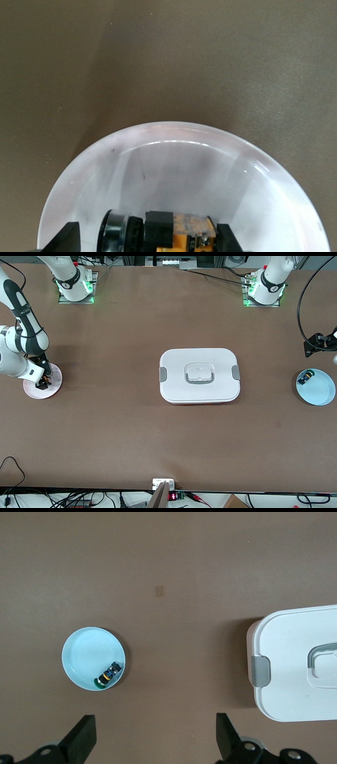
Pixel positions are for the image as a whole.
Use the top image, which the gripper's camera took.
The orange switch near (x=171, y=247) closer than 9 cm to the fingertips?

yes

